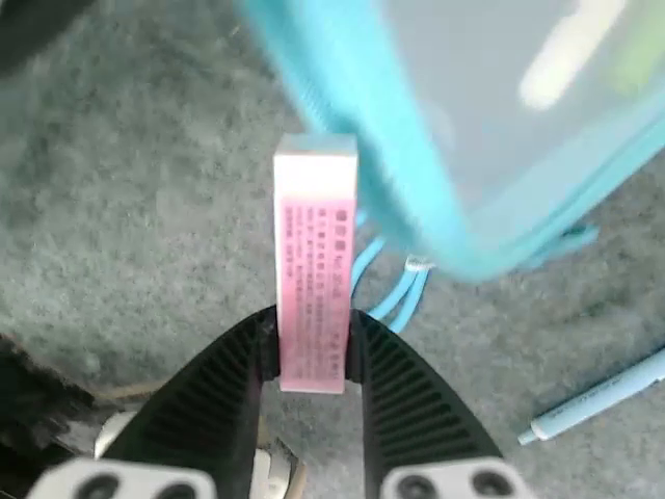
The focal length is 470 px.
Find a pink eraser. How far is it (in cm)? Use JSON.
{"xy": [314, 281], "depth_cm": 11.4}
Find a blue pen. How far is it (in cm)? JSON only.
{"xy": [603, 400], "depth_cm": 22.7}
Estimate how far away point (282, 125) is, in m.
0.179
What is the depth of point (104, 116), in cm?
17.8
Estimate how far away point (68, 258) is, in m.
0.206
